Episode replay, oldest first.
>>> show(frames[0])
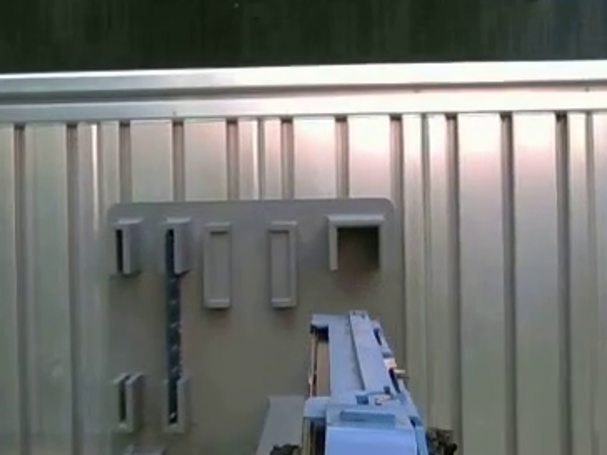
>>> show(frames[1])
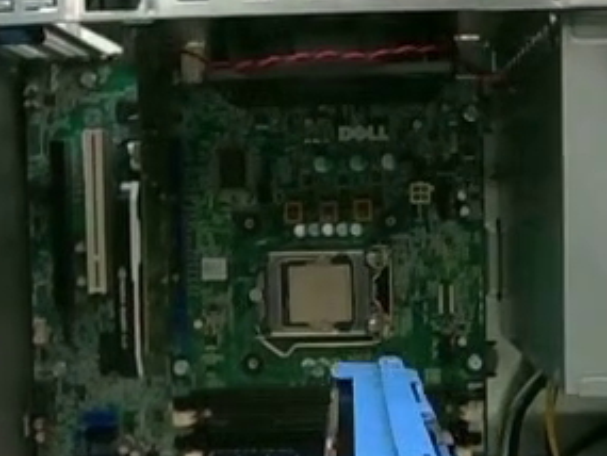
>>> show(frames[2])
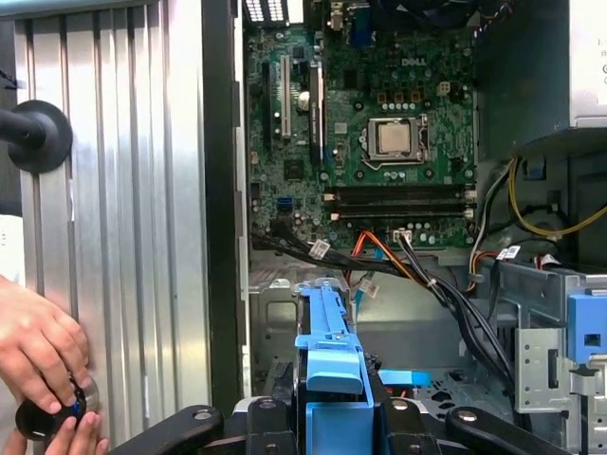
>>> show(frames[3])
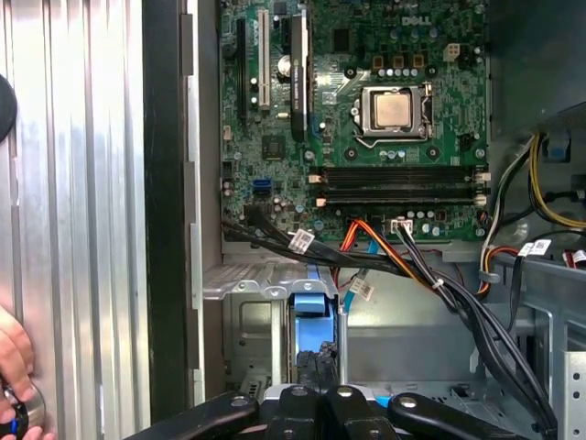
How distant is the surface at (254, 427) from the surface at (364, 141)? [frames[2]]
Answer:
13.8 inches
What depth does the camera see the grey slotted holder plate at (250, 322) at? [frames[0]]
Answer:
18.7 inches
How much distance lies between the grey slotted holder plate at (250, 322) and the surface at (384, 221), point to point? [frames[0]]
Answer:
4.8 inches
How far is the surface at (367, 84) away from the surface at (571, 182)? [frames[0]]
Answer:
6.4 inches
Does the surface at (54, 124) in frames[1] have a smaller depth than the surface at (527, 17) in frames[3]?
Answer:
nope
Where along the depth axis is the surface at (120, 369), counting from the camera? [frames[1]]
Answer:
15.2 inches
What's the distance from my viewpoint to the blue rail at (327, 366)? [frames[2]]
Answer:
4.7 inches
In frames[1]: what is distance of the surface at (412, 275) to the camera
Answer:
17.5 inches
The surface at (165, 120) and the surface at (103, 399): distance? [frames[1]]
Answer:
6.0 inches
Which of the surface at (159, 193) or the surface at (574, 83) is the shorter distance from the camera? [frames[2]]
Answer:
the surface at (574, 83)
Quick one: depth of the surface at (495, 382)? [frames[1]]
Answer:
17.7 inches
